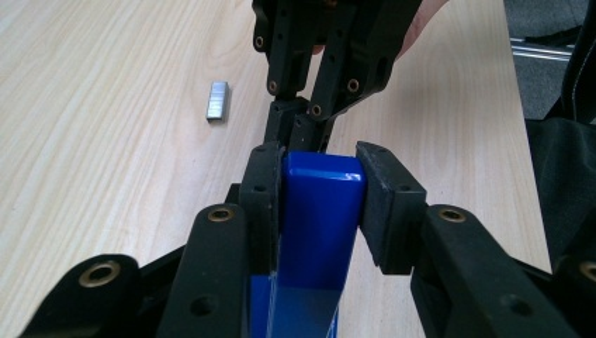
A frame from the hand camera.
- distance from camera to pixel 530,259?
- 18.7 centimetres.
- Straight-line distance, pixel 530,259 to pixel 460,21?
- 21.6 centimetres.
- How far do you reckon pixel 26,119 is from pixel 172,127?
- 12.5 centimetres.
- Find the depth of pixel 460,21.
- 28.3 centimetres.
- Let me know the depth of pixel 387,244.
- 7.8 centimetres.
